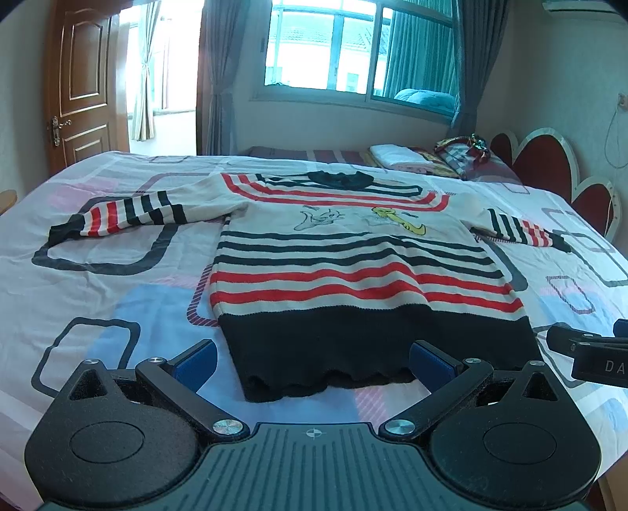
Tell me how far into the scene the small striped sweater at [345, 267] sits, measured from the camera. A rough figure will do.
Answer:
38cm from the camera.
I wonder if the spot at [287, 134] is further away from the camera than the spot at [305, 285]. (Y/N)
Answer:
Y
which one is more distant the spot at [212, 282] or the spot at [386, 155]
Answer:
The spot at [386, 155], I'd say.
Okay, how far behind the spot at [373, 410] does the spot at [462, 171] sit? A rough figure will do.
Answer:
The gap is 142cm.
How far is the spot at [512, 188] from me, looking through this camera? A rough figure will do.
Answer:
I'd estimate 84cm.
